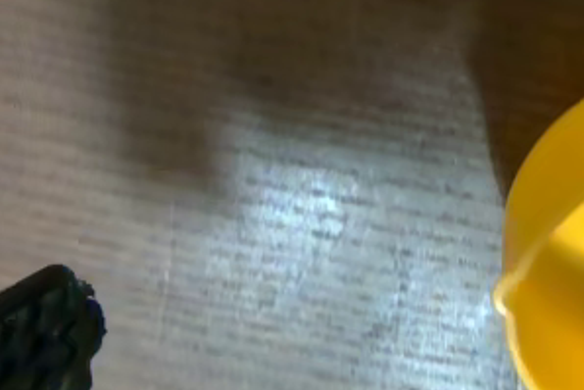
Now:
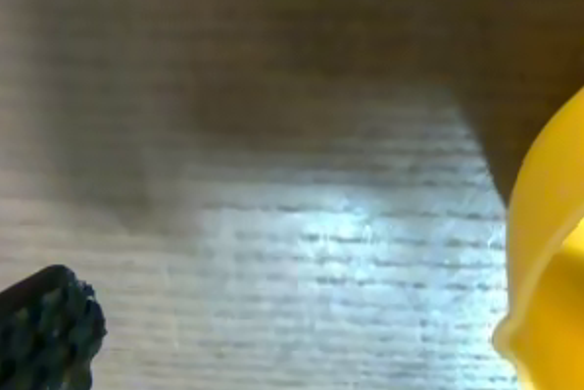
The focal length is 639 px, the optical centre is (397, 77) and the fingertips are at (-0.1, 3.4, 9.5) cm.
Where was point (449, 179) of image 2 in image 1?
[453, 159]
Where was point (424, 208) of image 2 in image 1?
[425, 182]
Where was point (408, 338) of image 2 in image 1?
[386, 300]
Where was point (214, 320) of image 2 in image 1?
[208, 257]
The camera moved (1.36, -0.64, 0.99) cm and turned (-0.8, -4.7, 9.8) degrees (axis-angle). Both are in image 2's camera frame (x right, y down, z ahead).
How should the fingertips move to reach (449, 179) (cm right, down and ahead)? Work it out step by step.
Same point in image 1: (453, 159)
Lens distortion: small
Without the rotation = (453, 159) rotated by (0.8, 4.7, -9.8) degrees = (519, 136)
Shift in x = 519 - 449 = 70 px
Pixels from centre = 519 - 397 = 122 px
Depth = (focal length * move right - pixels from centre * move ahead) / shift = (639 * 1.36 - 122 * 0.99) / 70 = (869.04 - 120.78) / 70 = 748.26 / 70 = 10.7 cm
Right of the camera = (x - centre x) * depth / focal length = (449 - 397) * 10.7 / 639 = 0.9 cm
Down from the camera = (y - centre y) * depth / focal length = (179 - 77) * 10.7 / 639 = 1.7 cm
Offset = (right, down, depth) - fingertips = (0.9, 1.7, 10.7) - (-0.1, 3.4, 9.5) = (1.0, -1.7, 1.2) cm
Is that point where the fingertips would close? no
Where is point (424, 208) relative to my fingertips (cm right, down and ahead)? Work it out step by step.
Same point in image 1: (425, 182)
Lens distortion: small
Without the rotation = (425, 182) rotated by (0.8, 4.7, -9.8) degrees = (494, 163)
Shift in x = 494 - 424 = 70 px
Pixels from centre = 494 - 397 = 97 px
Depth = (focal length * move right - pixels from centre * move ahead) / shift = (639 * 1.36 - 97 * 0.99) / 70 = (869.04 - 96.03) / 70 = 773.01 / 70 = 11.0 cm
Right of the camera = (x - centre x) * depth / focal length = (424 - 397) * 11.0 / 639 = 0.5 cm
Down from the camera = (y - centre y) * depth / focal length = (208 - 77) * 11.0 / 639 = 2.3 cm
Offset = (right, down, depth) - fingertips = (0.5, 2.3, 11.0) - (-0.1, 3.4, 9.5) = (0.6, -1.1, 1.5) cm
Is that point where the fingertips would close? no
